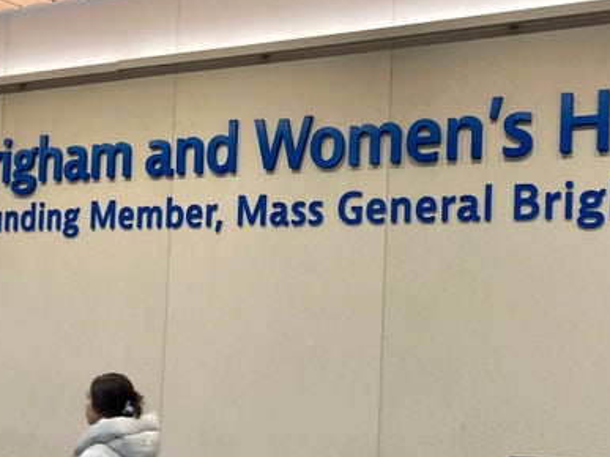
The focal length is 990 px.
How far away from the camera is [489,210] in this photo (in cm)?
533

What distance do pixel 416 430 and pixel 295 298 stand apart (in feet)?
3.67

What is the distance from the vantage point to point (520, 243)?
522 centimetres

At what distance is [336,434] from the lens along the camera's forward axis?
572 cm

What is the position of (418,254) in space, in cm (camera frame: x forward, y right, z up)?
(555, 64, -15)

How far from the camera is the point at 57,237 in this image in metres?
7.10

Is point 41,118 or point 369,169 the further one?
point 41,118

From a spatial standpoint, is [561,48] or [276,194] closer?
[561,48]

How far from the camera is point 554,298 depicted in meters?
5.09

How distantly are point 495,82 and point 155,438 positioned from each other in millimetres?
2682

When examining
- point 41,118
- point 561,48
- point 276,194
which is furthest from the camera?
point 41,118

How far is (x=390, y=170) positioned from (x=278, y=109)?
0.90 m

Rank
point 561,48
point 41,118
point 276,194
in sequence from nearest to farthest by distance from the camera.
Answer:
point 561,48 → point 276,194 → point 41,118

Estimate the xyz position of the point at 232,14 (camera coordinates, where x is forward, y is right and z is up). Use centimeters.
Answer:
(650, -46, 138)

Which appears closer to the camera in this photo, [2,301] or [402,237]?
[402,237]

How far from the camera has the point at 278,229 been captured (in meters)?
6.10

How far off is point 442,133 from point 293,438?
6.61ft

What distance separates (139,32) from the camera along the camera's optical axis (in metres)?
6.95

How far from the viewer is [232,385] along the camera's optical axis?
6175 mm

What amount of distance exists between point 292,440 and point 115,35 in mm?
3122

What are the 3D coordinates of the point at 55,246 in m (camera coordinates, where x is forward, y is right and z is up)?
(7.10, -1.74, -0.13)

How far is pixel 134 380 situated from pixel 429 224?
236 centimetres

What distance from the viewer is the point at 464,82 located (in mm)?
5488
